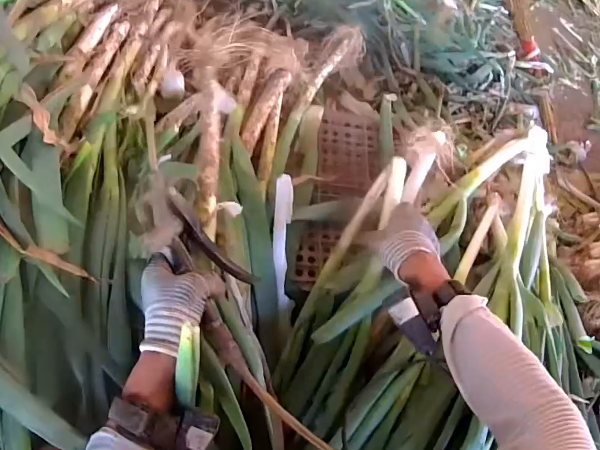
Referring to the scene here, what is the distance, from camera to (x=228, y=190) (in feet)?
1.863

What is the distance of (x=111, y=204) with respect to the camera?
45.8cm

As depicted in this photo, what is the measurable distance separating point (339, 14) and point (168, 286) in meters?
1.161

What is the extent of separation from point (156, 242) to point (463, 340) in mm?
315

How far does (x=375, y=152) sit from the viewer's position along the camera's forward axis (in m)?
0.748

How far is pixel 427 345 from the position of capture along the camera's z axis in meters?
0.400

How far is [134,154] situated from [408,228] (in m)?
0.361

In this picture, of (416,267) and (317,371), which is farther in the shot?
(317,371)

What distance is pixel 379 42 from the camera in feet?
4.092

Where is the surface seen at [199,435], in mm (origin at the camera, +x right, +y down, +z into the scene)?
(-93, 184, 329)

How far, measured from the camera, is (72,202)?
1.372 ft

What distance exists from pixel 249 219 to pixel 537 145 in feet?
1.976

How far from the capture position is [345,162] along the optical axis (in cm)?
72.6

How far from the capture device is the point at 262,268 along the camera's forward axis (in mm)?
569

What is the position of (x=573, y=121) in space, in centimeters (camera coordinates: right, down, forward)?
(110.0, -41.2, 140.6)

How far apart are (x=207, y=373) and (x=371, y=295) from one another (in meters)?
0.241

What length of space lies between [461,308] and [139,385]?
0.308 m

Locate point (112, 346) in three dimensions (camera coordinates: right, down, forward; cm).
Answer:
(-19.9, 12.7, 39.6)

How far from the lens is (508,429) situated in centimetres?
30.6
